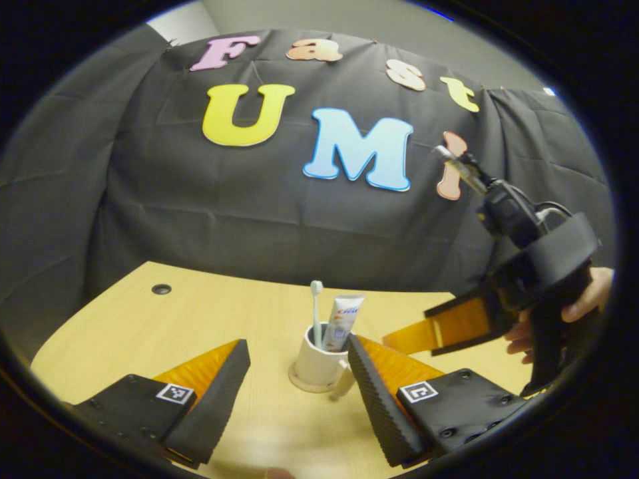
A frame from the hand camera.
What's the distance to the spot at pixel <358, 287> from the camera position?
34.3 in.

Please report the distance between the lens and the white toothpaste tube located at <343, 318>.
12.0 in.

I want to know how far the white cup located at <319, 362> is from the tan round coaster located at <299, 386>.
3.5 in.

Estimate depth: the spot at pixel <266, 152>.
27.3 in.

